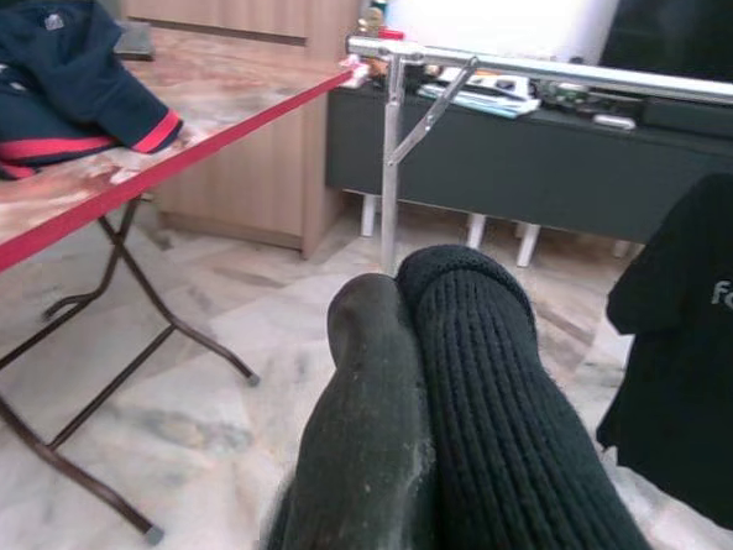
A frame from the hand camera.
the surface at (267, 370) / the surface at (308, 26) distance (centimetres): 87.3
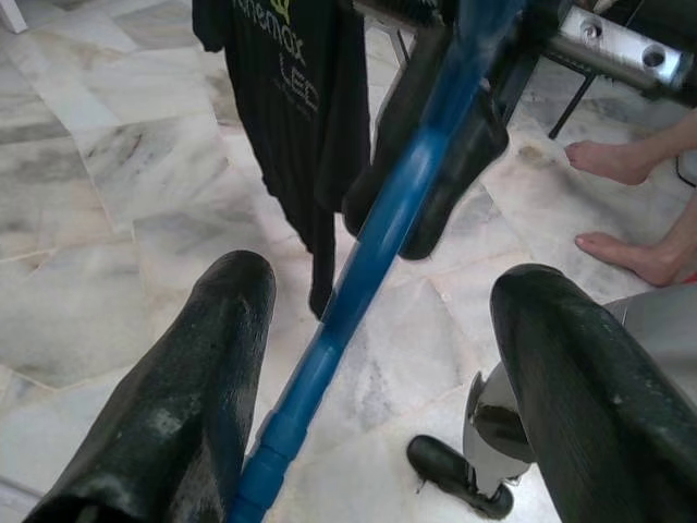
the surface at (144, 191) / the surface at (167, 345) distance (centimetres): 102.4
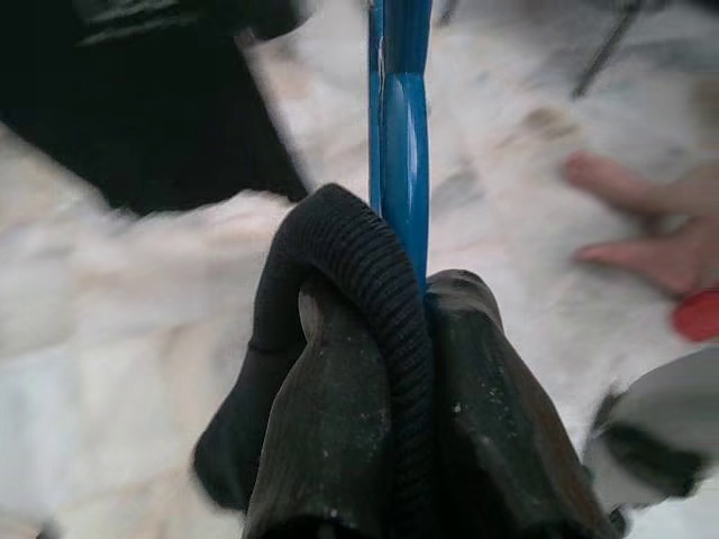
the surface at (303, 238) / the surface at (616, 348) distance (centimetres): 87.9
